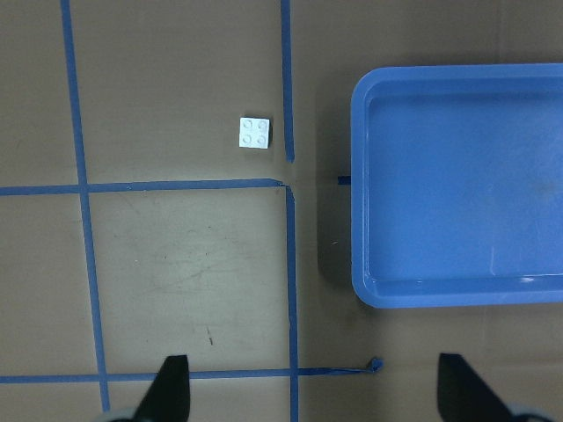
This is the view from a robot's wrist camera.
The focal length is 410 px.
pixel 452,246 distance from lens ... 490 millimetres
pixel 81,59 to pixel 252,397 dist ... 453 millimetres
distance from pixel 131,321 to pixel 452,246 ... 402 millimetres
